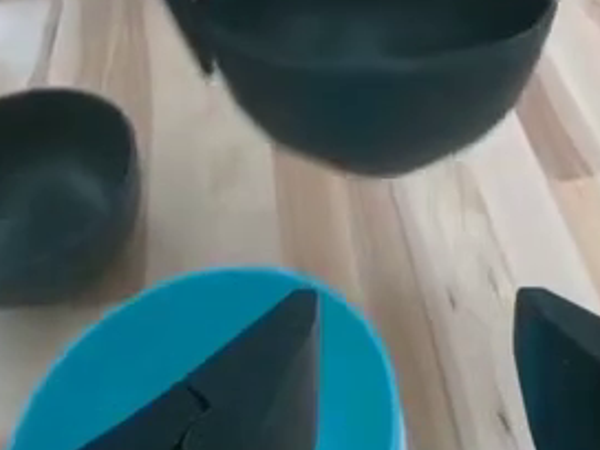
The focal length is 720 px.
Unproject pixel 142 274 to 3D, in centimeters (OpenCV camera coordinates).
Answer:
(-9.7, 3.0, 45.8)

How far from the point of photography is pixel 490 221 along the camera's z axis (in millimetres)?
442

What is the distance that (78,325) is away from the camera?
0.442 m

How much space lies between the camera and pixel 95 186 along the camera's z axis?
0.473 meters

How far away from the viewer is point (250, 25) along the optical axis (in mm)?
306

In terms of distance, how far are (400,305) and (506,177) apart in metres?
0.119

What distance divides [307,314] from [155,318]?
241 mm

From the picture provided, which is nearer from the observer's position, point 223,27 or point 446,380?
point 223,27

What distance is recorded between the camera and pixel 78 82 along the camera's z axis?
59.0 cm

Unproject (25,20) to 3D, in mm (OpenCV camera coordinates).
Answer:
(-248, -186, 658)

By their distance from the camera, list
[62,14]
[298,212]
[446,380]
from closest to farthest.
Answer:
[446,380] < [298,212] < [62,14]

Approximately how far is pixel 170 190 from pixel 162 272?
0.068 metres

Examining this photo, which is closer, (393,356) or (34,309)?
(393,356)

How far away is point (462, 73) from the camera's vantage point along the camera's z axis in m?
0.239

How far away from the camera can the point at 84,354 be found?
12.35 inches

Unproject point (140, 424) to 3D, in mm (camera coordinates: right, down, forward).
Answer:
(-14, 18, 67)

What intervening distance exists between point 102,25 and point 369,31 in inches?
15.12

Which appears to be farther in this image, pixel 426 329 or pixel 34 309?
pixel 34 309

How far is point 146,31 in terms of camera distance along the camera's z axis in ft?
2.040

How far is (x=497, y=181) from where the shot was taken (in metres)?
0.461

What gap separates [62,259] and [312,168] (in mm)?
179

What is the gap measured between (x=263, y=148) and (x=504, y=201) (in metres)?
0.172

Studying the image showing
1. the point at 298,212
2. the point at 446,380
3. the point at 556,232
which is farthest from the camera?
the point at 298,212
